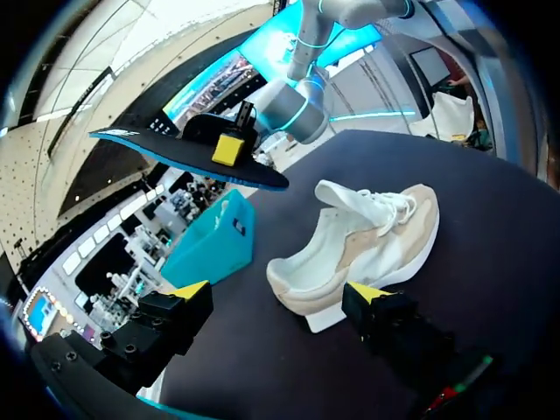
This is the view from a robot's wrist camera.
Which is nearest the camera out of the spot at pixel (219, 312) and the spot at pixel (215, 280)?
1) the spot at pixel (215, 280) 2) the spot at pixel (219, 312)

2

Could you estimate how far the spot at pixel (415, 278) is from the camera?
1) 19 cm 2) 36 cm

1

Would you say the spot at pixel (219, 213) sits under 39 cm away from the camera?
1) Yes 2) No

2

